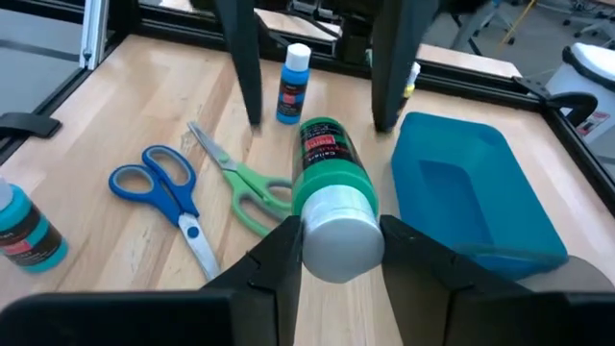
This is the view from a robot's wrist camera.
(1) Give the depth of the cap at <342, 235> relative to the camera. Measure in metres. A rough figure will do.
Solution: Depth: 0.10 m.
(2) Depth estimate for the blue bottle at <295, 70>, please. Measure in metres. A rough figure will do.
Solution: Roughly 0.36 m.
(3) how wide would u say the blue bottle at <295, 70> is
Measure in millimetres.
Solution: Looks like 31 mm.
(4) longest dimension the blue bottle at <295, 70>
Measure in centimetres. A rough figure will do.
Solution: It's 10 cm long.
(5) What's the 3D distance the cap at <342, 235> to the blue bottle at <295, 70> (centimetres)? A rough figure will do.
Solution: It comes to 30 cm.
